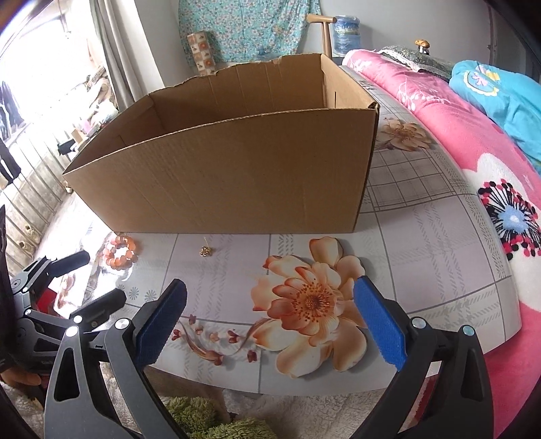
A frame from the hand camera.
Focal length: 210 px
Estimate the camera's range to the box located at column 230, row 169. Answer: Depth: 0.123 m.
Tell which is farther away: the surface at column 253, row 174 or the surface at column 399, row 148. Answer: The surface at column 399, row 148 is deeper.
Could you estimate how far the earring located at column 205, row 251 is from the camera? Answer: Depth: 0.187 m.
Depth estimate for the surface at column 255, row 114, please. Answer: Maybe 0.296 m.
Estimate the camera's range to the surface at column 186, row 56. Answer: 1.461 m or so.
